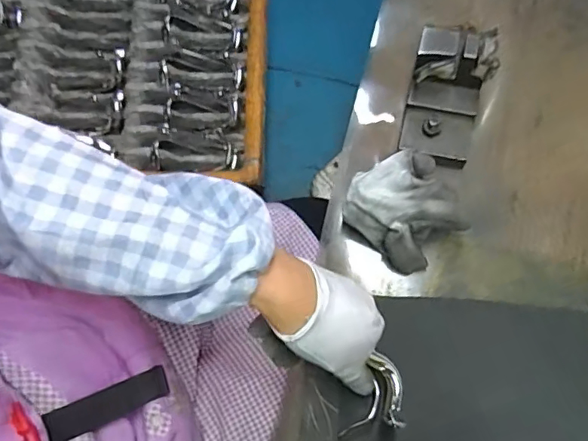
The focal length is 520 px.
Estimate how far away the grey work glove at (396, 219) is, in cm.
42.3
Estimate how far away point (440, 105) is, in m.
0.415
